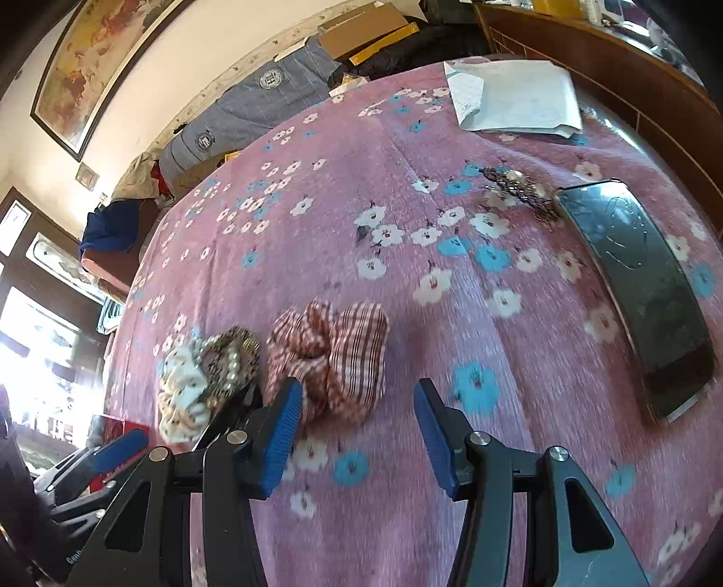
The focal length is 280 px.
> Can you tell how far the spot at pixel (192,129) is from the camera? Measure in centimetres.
123.4 centimetres
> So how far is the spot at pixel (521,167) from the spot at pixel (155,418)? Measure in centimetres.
44.6 centimetres
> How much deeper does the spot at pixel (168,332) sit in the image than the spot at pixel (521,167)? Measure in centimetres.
13.3 centimetres
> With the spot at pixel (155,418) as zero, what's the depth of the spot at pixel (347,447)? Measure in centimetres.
-9.9 centimetres
